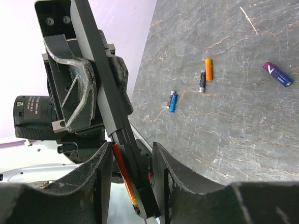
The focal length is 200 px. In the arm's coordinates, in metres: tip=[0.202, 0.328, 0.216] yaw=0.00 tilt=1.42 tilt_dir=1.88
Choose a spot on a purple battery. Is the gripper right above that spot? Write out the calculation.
Purple battery: pixel (278, 74)
Spot straight below the gripper: (289, 161)
Offset right in the image ≈ 0.019 m (measured parallel to the ground, though from here the point appears left of the landing spot)
Offset up in the image ≈ 0.106 m
Image right, in the arm's axes = (cos(yaw), sin(yaw)) = (cos(0.00), sin(0.00)) = (1.000, 0.000)
Image up, in the arm's axes = (-sin(yaw), cos(yaw)) = (0.000, 1.000)
Move = offset right × image right + offset up × image up = 0.019 × (1.000, 0.000) + 0.106 × (0.000, 1.000) = (0.019, 0.106) m
Target = tip + move = (0.202, 0.328) + (0.019, 0.106) = (0.221, 0.434) m
Length of the move = √(0.019² + 0.106²) = 0.108 m
Lined up (within 0.02 m)? 0.108 ≥ 0.02, so no
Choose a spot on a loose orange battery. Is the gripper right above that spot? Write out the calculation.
Loose orange battery: pixel (208, 69)
Spot straight below the gripper: (289, 161)
Offset right in the image ≈ -0.087 m
Offset up in the image ≈ 0.179 m
Image right, in the arm's axes = (cos(yaw), sin(yaw)) = (cos(0.00), sin(0.00)) = (1.000, 0.000)
Image up, in the arm's axes = (-sin(yaw), cos(yaw)) = (0.000, 1.000)
Move = offset right × image right + offset up × image up = -0.087 × (1.000, 0.000) + 0.179 × (0.000, 1.000) = (-0.087, 0.179) m
Target = tip + move = (0.202, 0.328) + (-0.087, 0.179) = (0.115, 0.507) m
Length of the move = √((-0.087)² + 0.179²) = 0.199 m
Lined up (within 0.02 m)? 0.199 ≥ 0.02, so no
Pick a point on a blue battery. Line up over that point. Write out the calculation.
Blue battery: pixel (172, 101)
Spot straight below the gripper: (289, 161)
Offset right in the image ≈ -0.201 m
Offset up in the image ≈ 0.164 m
Image right, in the arm's axes = (cos(yaw), sin(yaw)) = (cos(0.00), sin(0.00)) = (1.000, 0.000)
Image up, in the arm's axes = (-sin(yaw), cos(yaw)) = (0.000, 1.000)
Move = offset right × image right + offset up × image up = -0.201 × (1.000, 0.000) + 0.164 × (0.000, 1.000) = (-0.201, 0.164) m
Target = tip + move = (0.202, 0.328) + (-0.201, 0.164) = (0.001, 0.492) m
Length of the move = √((-0.201)² + 0.164²) = 0.259 m
Already lined up (within 0.02 m)? 0.259 ≥ 0.02, so no
